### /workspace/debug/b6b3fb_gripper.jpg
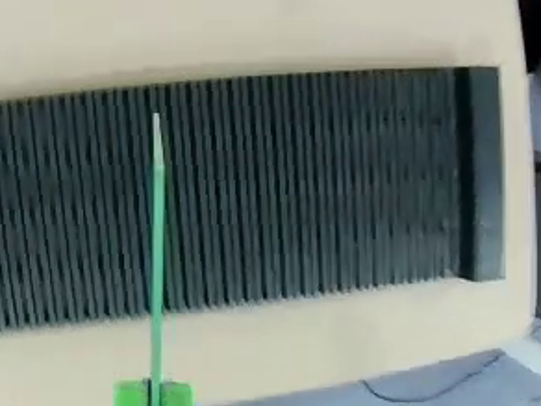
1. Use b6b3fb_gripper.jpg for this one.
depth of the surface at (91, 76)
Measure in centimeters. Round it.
49
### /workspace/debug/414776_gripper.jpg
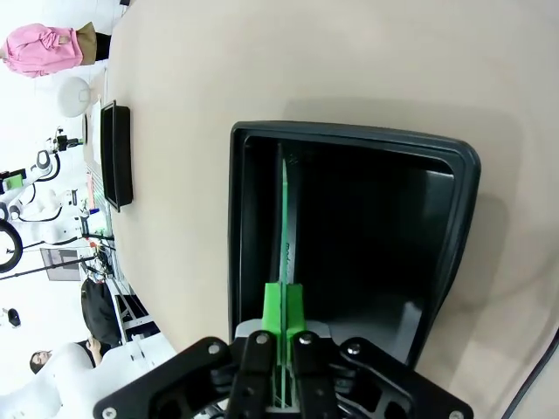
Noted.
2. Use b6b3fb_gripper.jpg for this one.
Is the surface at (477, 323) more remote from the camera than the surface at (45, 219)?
yes
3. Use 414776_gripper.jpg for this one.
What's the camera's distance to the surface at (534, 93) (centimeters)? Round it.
8
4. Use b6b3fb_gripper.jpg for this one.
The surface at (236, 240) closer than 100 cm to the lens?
yes
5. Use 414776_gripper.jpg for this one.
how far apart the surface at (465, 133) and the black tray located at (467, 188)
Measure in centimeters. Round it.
4
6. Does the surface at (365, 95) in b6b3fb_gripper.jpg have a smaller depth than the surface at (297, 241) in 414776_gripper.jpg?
no
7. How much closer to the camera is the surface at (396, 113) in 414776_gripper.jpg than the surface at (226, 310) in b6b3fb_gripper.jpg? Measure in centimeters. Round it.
41
